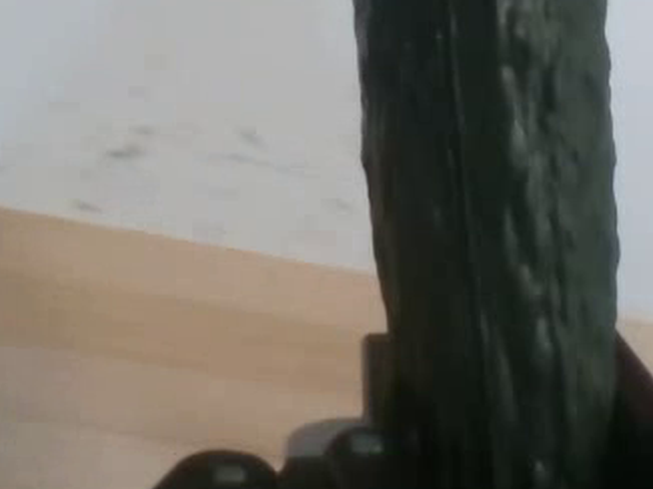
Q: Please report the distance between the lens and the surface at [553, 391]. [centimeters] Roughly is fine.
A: 14 centimeters
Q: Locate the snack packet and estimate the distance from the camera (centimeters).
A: I don't see the snack packet anywhere in the frame.
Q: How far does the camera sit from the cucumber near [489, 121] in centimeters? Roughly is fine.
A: 14 centimeters
